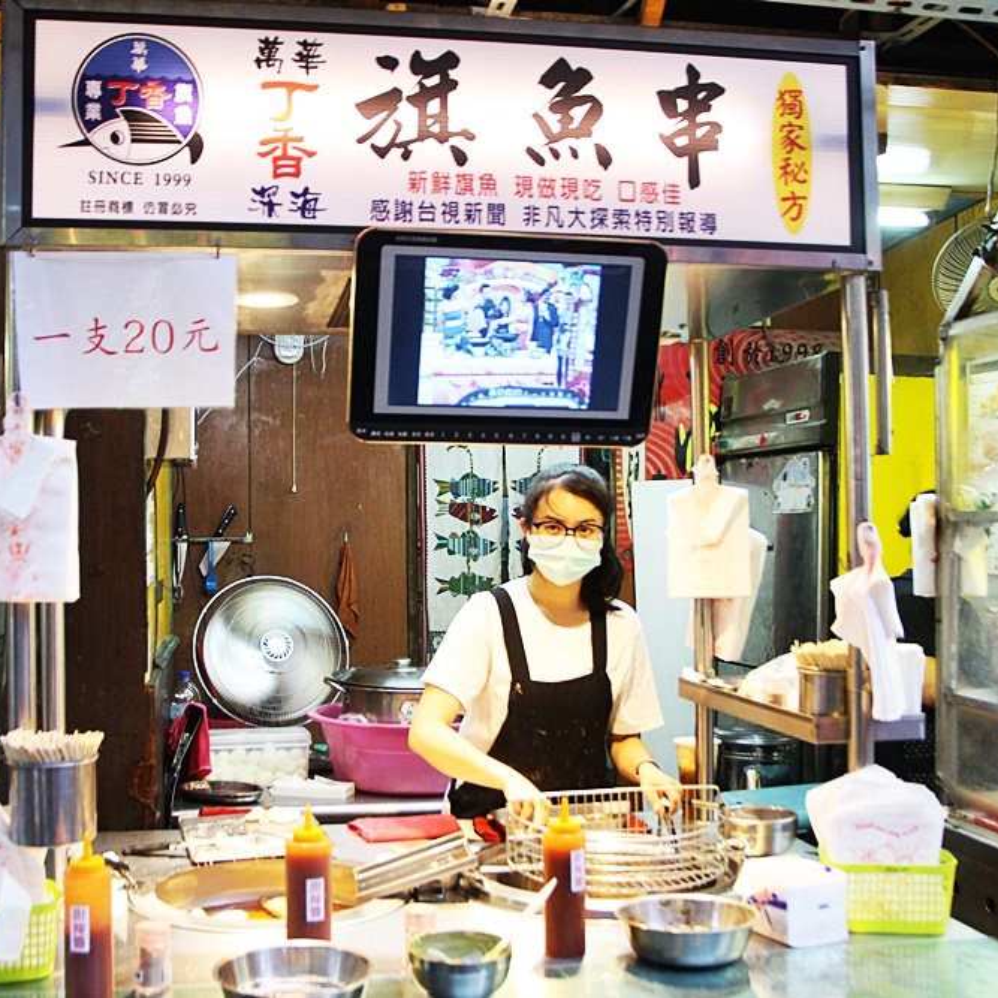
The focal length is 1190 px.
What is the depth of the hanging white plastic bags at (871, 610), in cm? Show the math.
Edges: (859, 524), (900, 719)
Physical size: about 38.2 cm
Apparent size = sqrt((900 - 859)^2 + (719 - 524)^2) = 199 px
Depth = focal length * physical size / apparent size = 1190 * 38.2 / 199 = 228.4 cm
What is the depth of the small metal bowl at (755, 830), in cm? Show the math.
Edges: (723, 828), (798, 828)
Physical size: about 15.5 cm
Apparent size = 798 - 723 = 75 px
Depth = focal length * physical size / apparent size = 1190 * 15.5 / 75 = 245.9 cm
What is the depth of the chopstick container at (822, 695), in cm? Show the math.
Edges: (798, 692), (846, 692)
Physical size: about 9.6 cm
Apparent size = 846 - 798 = 48 px
Depth = focal length * physical size / apparent size = 1190 * 9.6 / 48 = 238.0 cm
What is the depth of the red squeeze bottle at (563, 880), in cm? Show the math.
Edges: (562, 801), (566, 962)
Physical size: about 27.5 cm
Apparent size = sqrt((566 - 562)^2 + (962 - 801)^2) = 161 px
Depth = focal length * physical size / apparent size = 1190 * 27.5 / 161 = 203.3 cm
